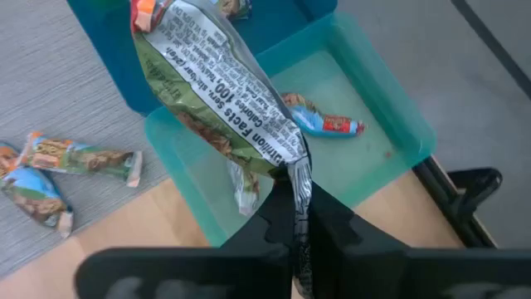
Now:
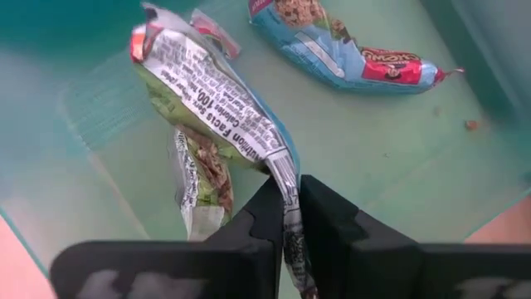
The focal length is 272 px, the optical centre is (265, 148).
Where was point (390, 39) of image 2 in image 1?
[340, 109]
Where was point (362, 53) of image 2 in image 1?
[322, 118]
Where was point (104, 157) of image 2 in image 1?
[193, 170]
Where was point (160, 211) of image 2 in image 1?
[220, 199]
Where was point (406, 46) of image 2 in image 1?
[349, 113]
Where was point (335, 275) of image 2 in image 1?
on the gripper
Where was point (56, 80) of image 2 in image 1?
[171, 131]
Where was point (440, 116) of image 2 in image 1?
[369, 149]
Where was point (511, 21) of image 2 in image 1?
[391, 104]
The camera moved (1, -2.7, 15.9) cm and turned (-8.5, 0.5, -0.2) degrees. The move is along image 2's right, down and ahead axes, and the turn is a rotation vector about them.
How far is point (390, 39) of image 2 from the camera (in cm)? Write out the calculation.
Match in image 1: (340, 109)
Lens distortion: small
With the camera's turn undone = (340, 109) rotated by (8.5, -0.5, 0.2) degrees = (340, 67)
Parallax in x = 340 - 390 = -50 px
Pixels from centre = 340 - 265 = 75 px
Depth = (focal length · move right - pixels from centre · move ahead) / parallax = (272 · 1 - 75 · 15.9) / (-50) = (272 - 1192.5) / (-50) = -920.5 / (-50) = 18.4 cm
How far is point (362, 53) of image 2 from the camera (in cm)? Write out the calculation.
Match in image 1: (322, 118)
Lens distortion: small
With the camera's turn undone = (322, 118) rotated by (8.5, -0.5, 0.2) degrees = (321, 76)
Parallax in x = 321 - 362 = -41 px
Pixels from centre = 321 - 265 = 56 px
Depth = (focal length · move right - pixels from centre · move ahead) / parallax = (272 · 1 - 56 · 15.9) / (-41) = (272 - 890.4) / (-41) = -618.4 / (-41) = 15.1 cm
